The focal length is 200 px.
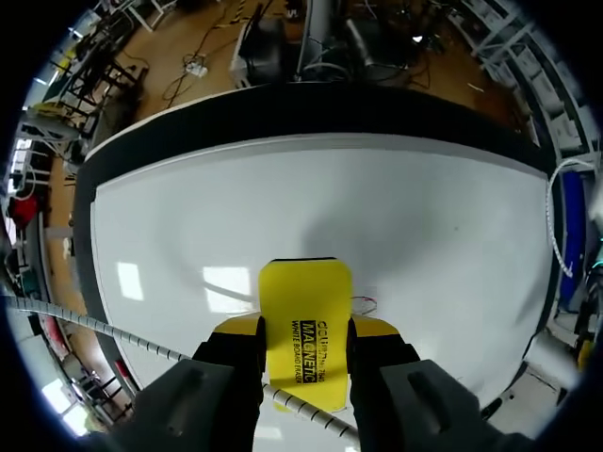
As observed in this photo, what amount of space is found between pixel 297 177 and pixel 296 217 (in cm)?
3.5

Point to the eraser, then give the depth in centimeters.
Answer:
(303, 293), 9.3 centimeters

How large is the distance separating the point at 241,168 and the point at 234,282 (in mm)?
105

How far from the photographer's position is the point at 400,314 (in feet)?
0.56

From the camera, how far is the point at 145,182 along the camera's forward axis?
168 mm

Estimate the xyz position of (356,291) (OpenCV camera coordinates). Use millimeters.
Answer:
(45, 55, 169)

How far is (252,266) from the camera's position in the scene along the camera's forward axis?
170 millimetres

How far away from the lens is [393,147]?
0.16 m

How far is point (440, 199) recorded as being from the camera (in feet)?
0.54

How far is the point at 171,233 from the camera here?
169mm

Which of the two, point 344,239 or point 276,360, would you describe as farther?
point 344,239

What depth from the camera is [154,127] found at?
0.17m

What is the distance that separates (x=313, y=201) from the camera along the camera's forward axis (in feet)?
0.55

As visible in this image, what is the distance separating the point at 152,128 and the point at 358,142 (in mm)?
246

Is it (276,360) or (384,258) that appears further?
(384,258)

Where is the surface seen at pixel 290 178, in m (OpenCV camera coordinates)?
(-0.013, -0.045, 0.166)

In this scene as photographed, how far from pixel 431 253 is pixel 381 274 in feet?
0.19

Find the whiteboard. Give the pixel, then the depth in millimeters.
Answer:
(396,208), 166 millimeters
